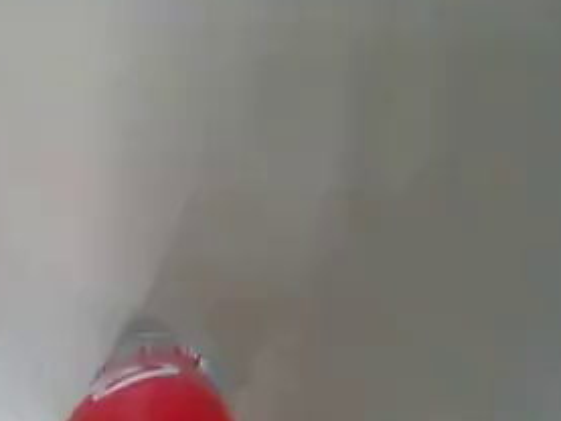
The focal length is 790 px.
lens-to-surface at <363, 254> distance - 32cm
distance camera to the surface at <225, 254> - 31cm
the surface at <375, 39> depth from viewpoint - 32cm
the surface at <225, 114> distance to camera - 31cm
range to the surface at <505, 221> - 33cm
